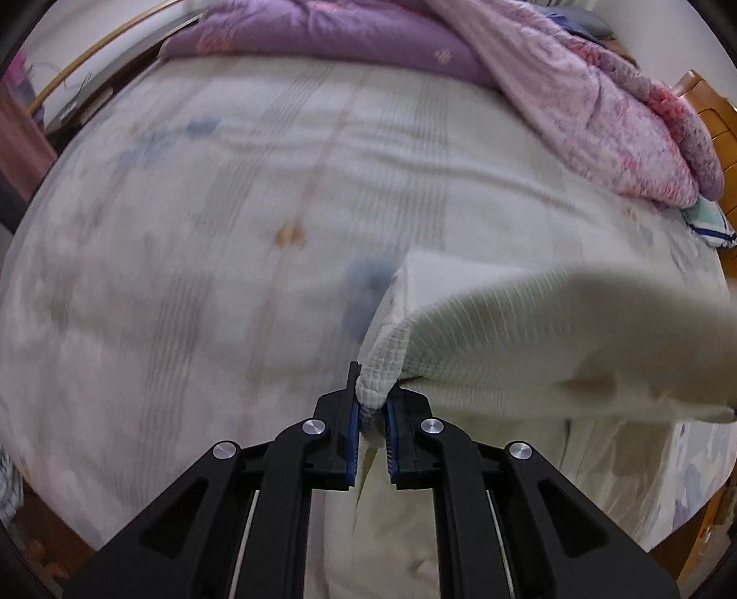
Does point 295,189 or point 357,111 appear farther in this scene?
point 357,111

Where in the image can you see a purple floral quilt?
(582, 90)

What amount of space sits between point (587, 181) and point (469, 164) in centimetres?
27.3

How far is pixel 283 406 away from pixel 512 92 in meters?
0.616

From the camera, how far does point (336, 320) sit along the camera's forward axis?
250 millimetres

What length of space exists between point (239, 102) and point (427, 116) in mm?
298

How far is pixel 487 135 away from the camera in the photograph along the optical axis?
371 millimetres

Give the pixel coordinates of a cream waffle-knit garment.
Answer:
(550,334)

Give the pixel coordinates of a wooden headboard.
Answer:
(719, 132)

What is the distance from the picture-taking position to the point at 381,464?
7.66 inches

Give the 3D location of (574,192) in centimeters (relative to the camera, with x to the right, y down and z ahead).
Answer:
(33.6, -17.5, 36.0)

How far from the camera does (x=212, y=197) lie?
279 mm

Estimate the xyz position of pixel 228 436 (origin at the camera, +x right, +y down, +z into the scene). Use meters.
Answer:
(-0.118, 0.115, 0.202)

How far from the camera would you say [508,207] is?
320mm

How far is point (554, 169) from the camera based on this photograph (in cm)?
37.2

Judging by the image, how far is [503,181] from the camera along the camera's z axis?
1.096ft

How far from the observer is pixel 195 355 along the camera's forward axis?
0.730ft

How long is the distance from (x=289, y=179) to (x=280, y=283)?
12.8 centimetres

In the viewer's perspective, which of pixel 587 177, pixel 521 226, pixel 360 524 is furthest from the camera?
pixel 587 177

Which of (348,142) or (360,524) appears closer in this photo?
(360,524)
